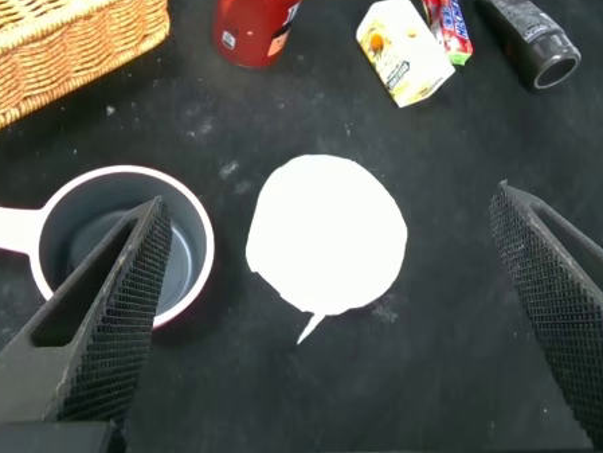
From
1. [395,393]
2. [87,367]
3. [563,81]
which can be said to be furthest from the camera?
[563,81]

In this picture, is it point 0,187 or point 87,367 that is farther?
point 0,187

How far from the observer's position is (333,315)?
0.966 ft

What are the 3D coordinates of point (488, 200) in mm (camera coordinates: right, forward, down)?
(160, 374, -22)

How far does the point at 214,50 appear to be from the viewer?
33.5cm

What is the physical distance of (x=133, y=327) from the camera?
93 millimetres

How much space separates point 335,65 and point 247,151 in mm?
120

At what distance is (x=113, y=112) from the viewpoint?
0.293 m

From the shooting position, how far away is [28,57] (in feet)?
0.769

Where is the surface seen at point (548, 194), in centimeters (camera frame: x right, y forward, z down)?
(22.7, 39.9, -3.0)

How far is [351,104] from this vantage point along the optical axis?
361 millimetres

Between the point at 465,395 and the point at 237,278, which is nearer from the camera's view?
the point at 237,278

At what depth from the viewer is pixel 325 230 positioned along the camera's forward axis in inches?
10.96

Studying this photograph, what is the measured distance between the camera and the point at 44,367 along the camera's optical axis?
2.69 inches

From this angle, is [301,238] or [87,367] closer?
[87,367]

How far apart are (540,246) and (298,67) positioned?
29.7 centimetres

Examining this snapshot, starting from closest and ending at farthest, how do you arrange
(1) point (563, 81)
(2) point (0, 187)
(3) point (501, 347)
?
(2) point (0, 187), (3) point (501, 347), (1) point (563, 81)

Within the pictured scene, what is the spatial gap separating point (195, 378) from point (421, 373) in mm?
152

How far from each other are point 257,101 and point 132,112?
9.2 centimetres

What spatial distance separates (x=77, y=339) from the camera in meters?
0.074

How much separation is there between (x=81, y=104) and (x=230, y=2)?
0.122 meters

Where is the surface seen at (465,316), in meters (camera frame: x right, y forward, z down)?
(0.123, 0.328, 0.068)

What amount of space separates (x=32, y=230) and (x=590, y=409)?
223mm
